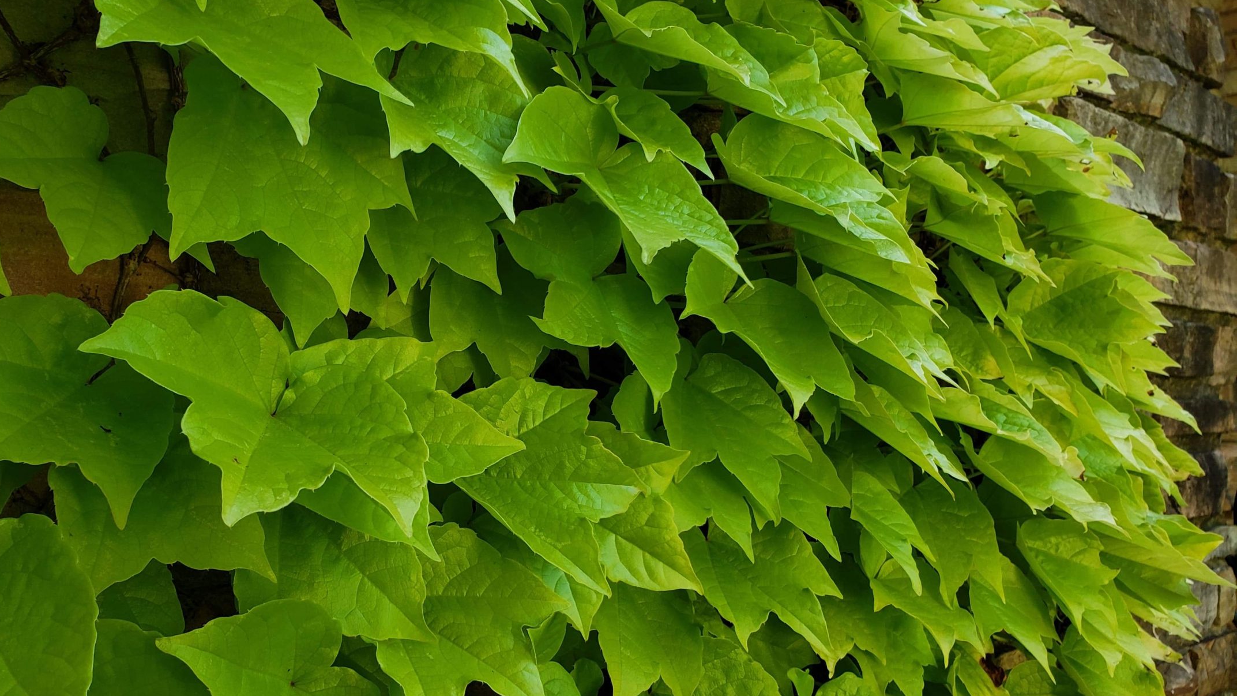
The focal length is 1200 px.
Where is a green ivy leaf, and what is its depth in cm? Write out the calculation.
Pixel: (270, 412)
Opposite edges: (114, 324), (424, 478)
Apparent span = sqrt((424 - 114)**2 + (478 - 324)**2) = 346 px
Physical span ~ 12.0 cm
Distance = focal length * physical span / apparent span = 1200 * 12.0 / 346 = 41.6 cm
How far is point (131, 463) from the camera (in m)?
0.411
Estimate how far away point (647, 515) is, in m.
0.524
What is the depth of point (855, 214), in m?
0.589
